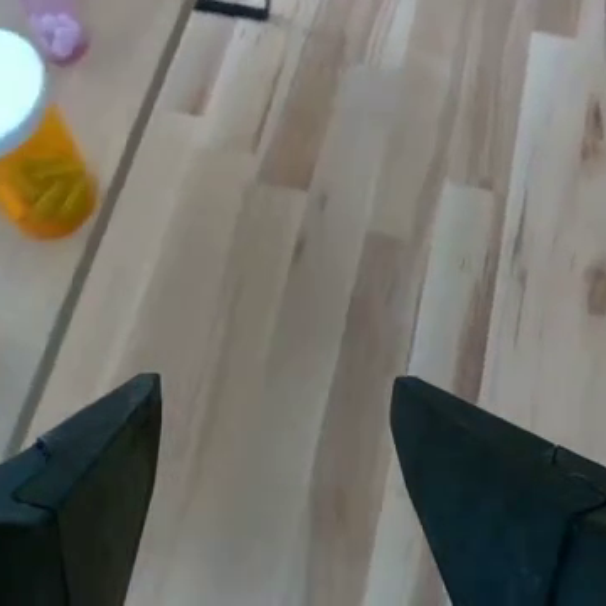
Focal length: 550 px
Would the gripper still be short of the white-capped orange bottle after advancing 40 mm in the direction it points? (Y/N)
Y

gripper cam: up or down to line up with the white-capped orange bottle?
up

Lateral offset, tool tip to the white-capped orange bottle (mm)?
78 left

